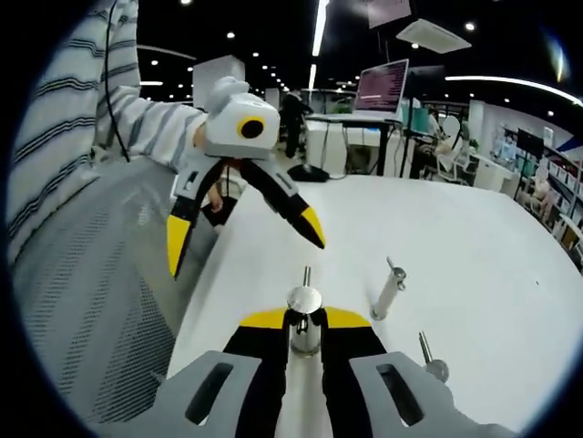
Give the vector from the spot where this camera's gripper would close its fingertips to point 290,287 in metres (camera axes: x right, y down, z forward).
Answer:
(-0.016, 0.009, 0.078)

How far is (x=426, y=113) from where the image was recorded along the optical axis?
1267 mm

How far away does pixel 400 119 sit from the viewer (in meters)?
0.495

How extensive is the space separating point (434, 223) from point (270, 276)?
12.70 inches

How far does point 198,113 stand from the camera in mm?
212

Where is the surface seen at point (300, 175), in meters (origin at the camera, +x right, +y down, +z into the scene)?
(-0.002, -0.120, 0.477)

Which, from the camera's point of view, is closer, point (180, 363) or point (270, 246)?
point (180, 363)

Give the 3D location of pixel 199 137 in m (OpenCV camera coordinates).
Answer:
(-0.121, -0.102, 0.190)

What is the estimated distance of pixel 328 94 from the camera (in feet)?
14.805

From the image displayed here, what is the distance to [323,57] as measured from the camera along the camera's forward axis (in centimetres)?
342.2

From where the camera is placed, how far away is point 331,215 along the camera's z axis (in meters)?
0.336

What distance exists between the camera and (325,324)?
90 millimetres

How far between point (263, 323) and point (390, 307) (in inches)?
5.85

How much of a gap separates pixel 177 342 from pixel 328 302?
16.2cm

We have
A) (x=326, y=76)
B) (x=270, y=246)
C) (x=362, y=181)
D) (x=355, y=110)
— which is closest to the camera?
(x=270, y=246)

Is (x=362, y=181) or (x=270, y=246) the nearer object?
(x=270, y=246)

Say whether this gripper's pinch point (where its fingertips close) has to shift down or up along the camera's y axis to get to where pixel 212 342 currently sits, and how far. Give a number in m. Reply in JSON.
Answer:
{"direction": "down", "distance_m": 0.049}

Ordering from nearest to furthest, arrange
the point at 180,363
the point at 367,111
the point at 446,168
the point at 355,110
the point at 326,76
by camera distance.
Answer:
1. the point at 180,363
2. the point at 367,111
3. the point at 355,110
4. the point at 446,168
5. the point at 326,76

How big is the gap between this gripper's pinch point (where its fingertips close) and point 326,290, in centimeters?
7.9

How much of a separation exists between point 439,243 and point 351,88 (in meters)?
5.903

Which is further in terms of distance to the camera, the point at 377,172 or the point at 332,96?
the point at 332,96

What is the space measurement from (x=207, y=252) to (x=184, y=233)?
139mm

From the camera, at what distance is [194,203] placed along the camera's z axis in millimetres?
149

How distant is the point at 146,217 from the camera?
179 mm

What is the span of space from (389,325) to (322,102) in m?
5.588

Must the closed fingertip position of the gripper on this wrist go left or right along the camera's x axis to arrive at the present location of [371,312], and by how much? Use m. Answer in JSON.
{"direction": "right", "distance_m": 0.067}

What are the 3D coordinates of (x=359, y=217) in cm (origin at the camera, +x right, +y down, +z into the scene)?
(10.3, -1.0, 33.2)
